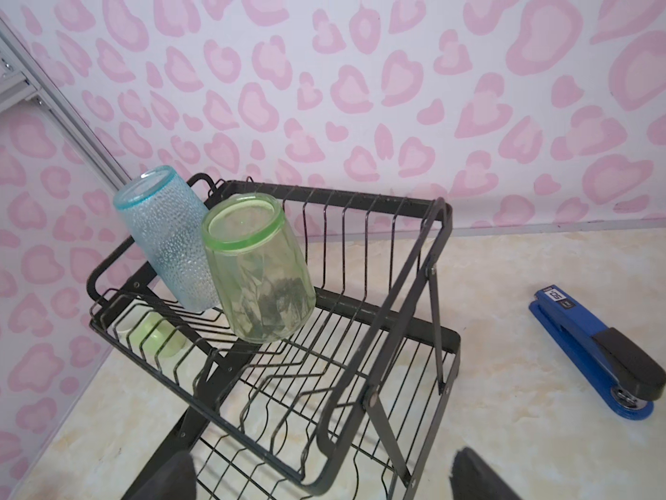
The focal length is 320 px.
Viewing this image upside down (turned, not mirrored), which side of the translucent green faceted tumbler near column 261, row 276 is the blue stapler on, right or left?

left

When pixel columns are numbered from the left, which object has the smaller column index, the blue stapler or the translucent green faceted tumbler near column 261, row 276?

the translucent green faceted tumbler

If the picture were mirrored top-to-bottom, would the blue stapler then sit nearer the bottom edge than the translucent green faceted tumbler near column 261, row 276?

no

